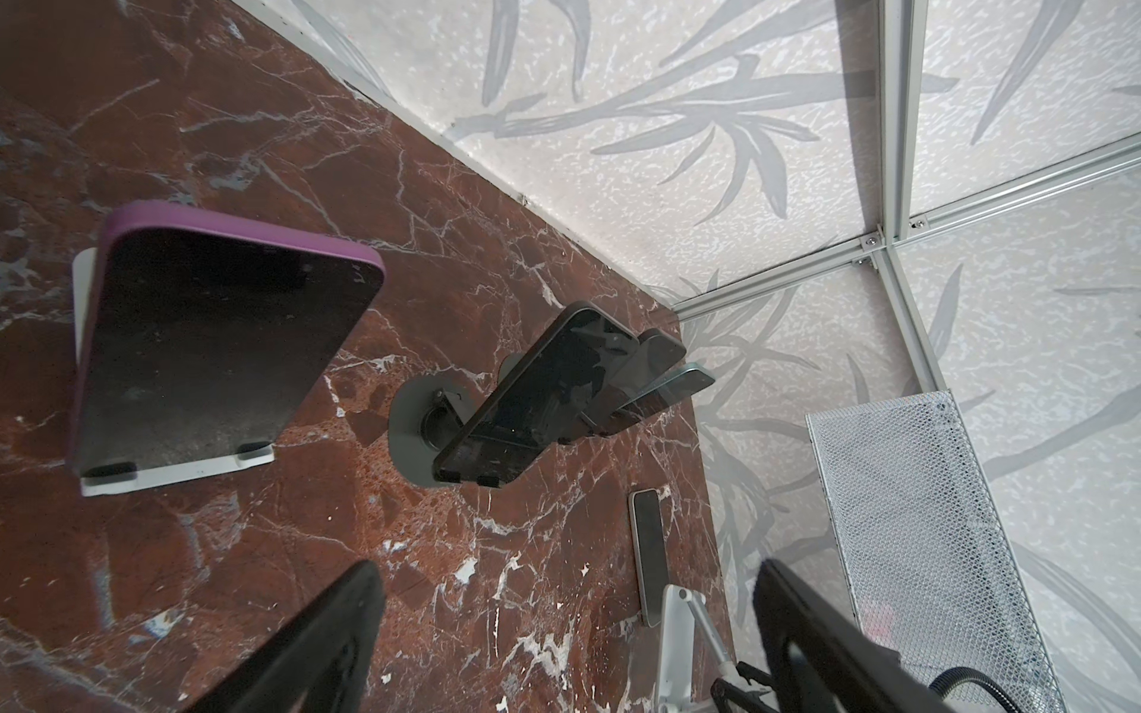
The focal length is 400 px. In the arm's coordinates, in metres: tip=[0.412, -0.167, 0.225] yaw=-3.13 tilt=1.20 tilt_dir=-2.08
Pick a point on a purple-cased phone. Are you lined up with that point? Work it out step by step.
Purple-cased phone: at (204, 345)
Spot straight below the gripper: (246, 583)
Error right in the picture ≈ -0.065 m
Error up in the picture ≈ 0.067 m
Picture right, in the arm's axes = (cos(yaw), sin(yaw)) = (cos(-3.13), sin(-3.13)) = (-1.000, -0.012)
Picture up, in the arm's axes = (-sin(yaw), cos(yaw)) = (0.012, -1.000)
Move = error right × picture right + error up × picture up = -0.065 × (-1.000, -0.012) + 0.067 × (0.012, -1.000) = (0.066, -0.066) m
Goal = tip + move = (0.412, -0.167) + (0.066, -0.066) = (0.478, -0.233) m
Length of the move = √(0.066² + (-0.066)²) = 0.093 m
Lined up (within 0.02 m)? 0.093 ≥ 0.02, so no
